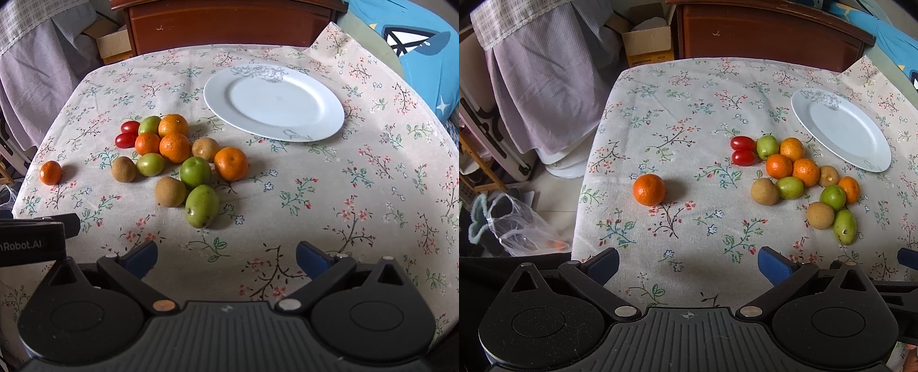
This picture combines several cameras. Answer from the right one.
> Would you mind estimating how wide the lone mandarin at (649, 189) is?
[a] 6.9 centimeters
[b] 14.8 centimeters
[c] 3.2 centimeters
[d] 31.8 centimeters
[c] 3.2 centimeters
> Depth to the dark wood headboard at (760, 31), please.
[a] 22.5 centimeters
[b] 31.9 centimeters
[b] 31.9 centimeters
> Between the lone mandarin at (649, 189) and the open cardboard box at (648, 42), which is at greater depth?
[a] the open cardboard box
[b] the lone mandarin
[a] the open cardboard box
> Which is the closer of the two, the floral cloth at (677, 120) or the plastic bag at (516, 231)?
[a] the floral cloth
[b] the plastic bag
[a] the floral cloth
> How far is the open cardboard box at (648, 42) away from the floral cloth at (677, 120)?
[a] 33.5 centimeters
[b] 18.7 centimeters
[a] 33.5 centimeters
